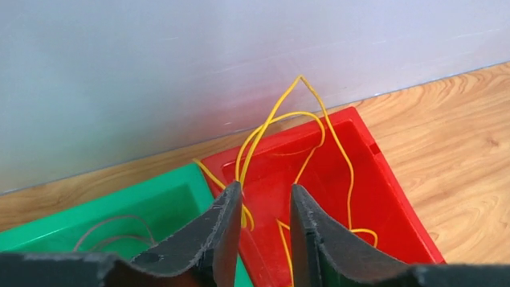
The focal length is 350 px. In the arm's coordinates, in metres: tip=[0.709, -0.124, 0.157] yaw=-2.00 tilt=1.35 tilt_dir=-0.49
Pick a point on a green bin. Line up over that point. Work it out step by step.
Green bin: pixel (162, 200)
Going straight down, the gripper lands at: (221, 247)
Gap right in the image ~ -0.045 m
Gap up in the image ~ 0.011 m
Image right, in the arm's axes = (cos(yaw), sin(yaw)) = (cos(-2.00), sin(-2.00)) = (-0.416, -0.909)
Image up, in the arm's axes = (-sin(yaw), cos(yaw)) = (0.909, -0.416)
Move = gap right * image right + gap up * image up = -0.045 * (-0.416, -0.909) + 0.011 * (0.909, -0.416) = (0.029, 0.036) m
New position = tip + move = (0.709, -0.124) + (0.029, 0.036) = (0.738, -0.088) m
Distance to move = sqrt(0.029**2 + 0.036**2) = 0.046 m
Lined up already (within 0.02 m)? 0.046 >= 0.02, so no
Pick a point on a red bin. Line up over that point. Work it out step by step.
Red bin: pixel (391, 204)
Going straight down, the gripper lands at: (221, 247)
Gap right in the image ~ 0.105 m
Gap up in the image ~ 0.021 m
Image right, in the arm's axes = (cos(yaw), sin(yaw)) = (cos(-2.00), sin(-2.00)) = (-0.416, -0.909)
Image up, in the arm's axes = (-sin(yaw), cos(yaw)) = (0.909, -0.416)
Move = gap right * image right + gap up * image up = 0.105 * (-0.416, -0.909) + 0.021 * (0.909, -0.416) = (-0.025, -0.104) m
New position = tip + move = (0.709, -0.124) + (-0.025, -0.104) = (0.684, -0.228) m
Distance to move = sqrt((-0.025)**2 + (-0.104)**2) = 0.107 m
Lined up already (within 0.02 m)? 0.107 >= 0.02, so no
